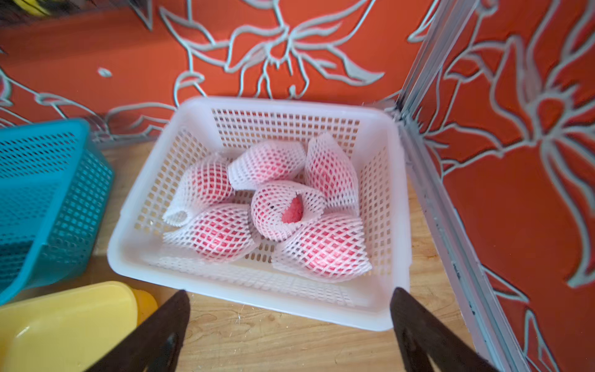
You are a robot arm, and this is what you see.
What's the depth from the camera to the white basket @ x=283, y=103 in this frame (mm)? 334 millimeters, roughly.
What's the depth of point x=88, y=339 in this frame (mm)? 301 millimeters, roughly.
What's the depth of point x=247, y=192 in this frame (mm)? 389 millimeters, roughly.
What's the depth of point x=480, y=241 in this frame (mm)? 338 millimeters, roughly.
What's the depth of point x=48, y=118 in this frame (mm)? 427 millimeters, roughly.
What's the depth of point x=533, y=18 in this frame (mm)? 233 millimeters, roughly.
